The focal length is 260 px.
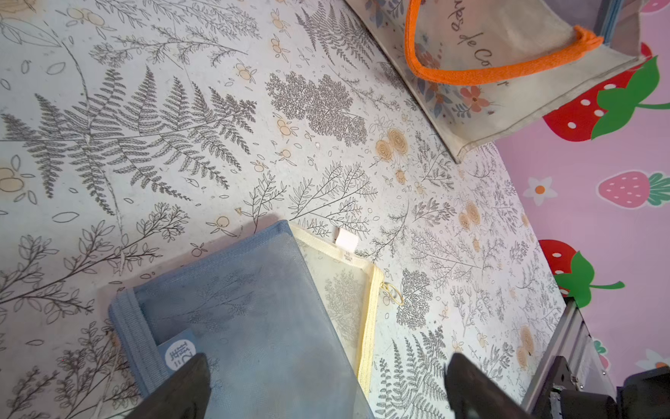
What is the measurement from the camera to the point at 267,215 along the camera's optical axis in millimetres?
210

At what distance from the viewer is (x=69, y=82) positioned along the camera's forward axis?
6.42 inches

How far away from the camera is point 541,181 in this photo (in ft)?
1.85

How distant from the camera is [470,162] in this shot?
0.47 m

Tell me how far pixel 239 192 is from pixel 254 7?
20.7cm

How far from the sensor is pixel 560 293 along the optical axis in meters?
0.56

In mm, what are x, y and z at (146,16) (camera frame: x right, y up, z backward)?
(-151, 145, -208)

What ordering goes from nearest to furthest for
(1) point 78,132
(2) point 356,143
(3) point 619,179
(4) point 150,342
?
(4) point 150,342 < (1) point 78,132 < (2) point 356,143 < (3) point 619,179

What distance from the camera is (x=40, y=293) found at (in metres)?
0.13

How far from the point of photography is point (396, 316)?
253mm

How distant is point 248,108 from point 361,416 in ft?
0.86

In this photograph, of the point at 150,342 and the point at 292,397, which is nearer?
the point at 150,342

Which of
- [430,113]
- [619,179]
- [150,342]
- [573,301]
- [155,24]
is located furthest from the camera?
[573,301]

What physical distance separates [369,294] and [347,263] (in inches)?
1.33

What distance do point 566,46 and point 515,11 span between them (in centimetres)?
5.7

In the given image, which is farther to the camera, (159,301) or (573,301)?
(573,301)

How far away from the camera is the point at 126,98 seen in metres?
0.18

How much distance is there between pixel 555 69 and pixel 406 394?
13.63 inches

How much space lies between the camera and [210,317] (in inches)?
6.38

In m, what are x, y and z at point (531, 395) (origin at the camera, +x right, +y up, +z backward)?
(0.266, -0.235, -0.340)

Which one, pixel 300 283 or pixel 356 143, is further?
pixel 356 143

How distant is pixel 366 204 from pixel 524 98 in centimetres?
23.6

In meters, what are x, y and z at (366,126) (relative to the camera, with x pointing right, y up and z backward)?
(0.040, 0.098, -0.328)
